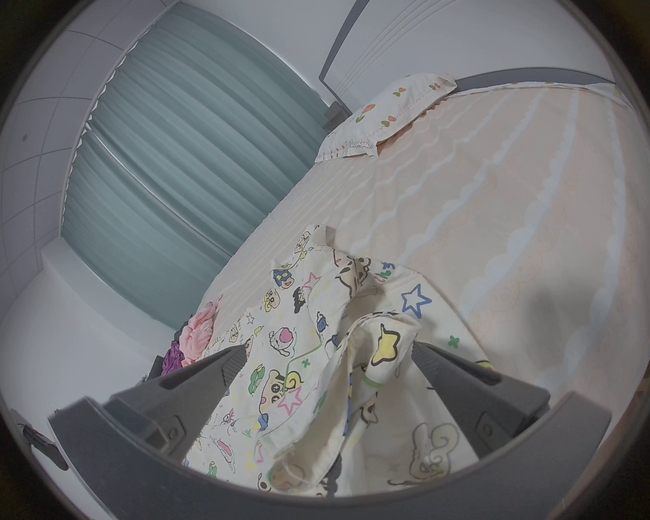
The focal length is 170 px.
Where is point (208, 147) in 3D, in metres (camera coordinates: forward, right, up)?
(1.156, -0.991, 0.957)

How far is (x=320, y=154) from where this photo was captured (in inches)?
35.55

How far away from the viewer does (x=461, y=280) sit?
11.0 centimetres

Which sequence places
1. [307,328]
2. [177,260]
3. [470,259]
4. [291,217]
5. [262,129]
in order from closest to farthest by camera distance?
[470,259], [307,328], [291,217], [262,129], [177,260]

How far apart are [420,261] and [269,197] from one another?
1581 millimetres

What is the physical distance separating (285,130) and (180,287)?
201.4 cm

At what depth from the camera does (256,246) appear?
787mm

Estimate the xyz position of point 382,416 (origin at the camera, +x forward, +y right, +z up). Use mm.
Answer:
(86, 37, -100)

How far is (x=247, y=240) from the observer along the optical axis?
123.0 centimetres

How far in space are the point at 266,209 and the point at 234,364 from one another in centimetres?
163.2

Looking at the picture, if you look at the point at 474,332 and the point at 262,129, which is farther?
the point at 262,129

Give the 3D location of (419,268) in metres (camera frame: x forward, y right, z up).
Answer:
(0.144, 0.084, -0.007)

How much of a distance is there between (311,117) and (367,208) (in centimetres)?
152.7

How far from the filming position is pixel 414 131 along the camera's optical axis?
33.2 cm

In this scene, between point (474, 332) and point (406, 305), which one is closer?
point (474, 332)

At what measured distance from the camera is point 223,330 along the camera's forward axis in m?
0.42

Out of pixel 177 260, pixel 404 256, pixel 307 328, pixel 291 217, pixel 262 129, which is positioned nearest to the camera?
pixel 404 256

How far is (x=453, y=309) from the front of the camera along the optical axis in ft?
0.34

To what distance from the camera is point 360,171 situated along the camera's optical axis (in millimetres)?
400

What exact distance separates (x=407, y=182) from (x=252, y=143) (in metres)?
1.52

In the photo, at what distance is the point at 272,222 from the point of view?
883mm

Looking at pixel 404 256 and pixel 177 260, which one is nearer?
pixel 404 256

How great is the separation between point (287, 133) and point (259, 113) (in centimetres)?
30.0
